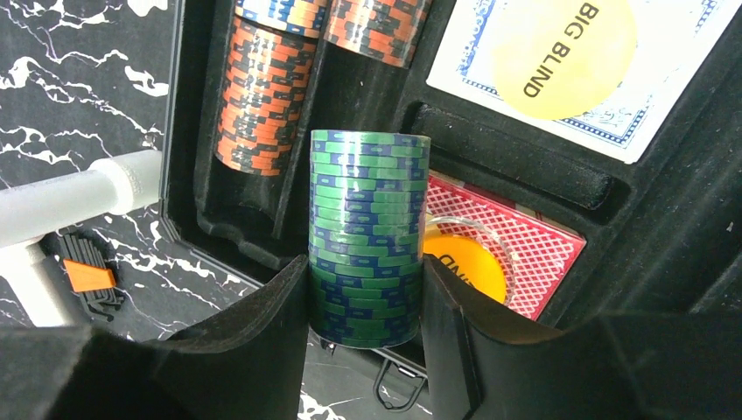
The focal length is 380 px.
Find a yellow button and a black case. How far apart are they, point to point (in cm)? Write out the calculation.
Yellow button: pixel (459, 251), depth ~ 16.8 cm
Black case: pixel (653, 209), depth ~ 16.6 cm
Difference across the image ~ 8.8 cm
Depth difference = 16.8 - 16.6 = 0.2 cm
Distance = sqrt(difference across the image**2 + depth difference**2) = sqrt(8.8**2 + 0.2**2) = 8.8 cm
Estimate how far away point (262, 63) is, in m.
0.165
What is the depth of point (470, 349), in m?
0.075
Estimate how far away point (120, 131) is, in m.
0.265
